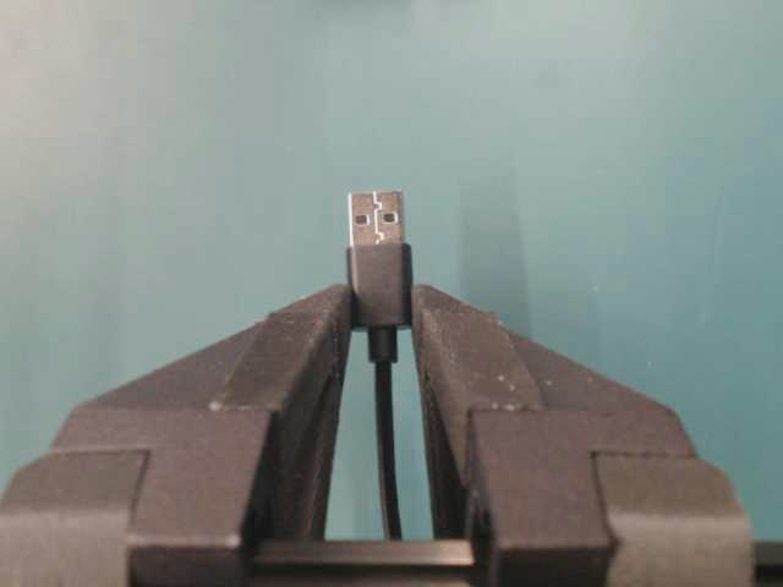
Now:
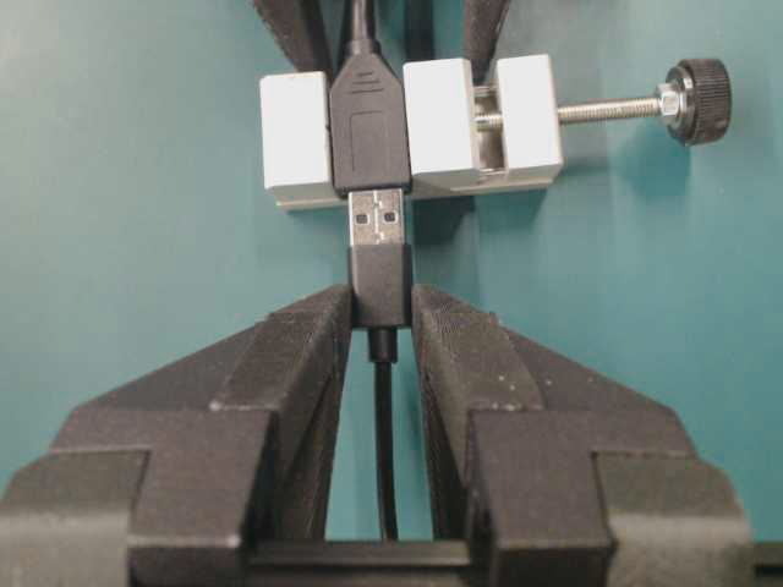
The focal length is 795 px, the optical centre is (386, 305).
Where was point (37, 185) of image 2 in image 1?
out of view
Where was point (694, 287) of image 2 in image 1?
out of view
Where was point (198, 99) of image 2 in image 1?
out of view
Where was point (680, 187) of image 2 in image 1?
out of view
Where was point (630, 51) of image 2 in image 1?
out of view
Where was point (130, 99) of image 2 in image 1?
out of view
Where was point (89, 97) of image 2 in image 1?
out of view
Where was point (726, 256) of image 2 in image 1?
out of view
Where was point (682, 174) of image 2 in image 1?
out of view
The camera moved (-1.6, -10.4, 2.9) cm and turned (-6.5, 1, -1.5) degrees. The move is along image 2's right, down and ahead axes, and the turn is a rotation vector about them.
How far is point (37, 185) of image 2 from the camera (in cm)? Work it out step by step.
Match in image 1: out of view, so can't triangulate
Depth by eye ≈ 15.5 cm
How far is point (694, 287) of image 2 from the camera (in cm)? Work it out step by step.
Match in image 1: out of view, so can't triangulate
Depth by eye ≈ 14.6 cm
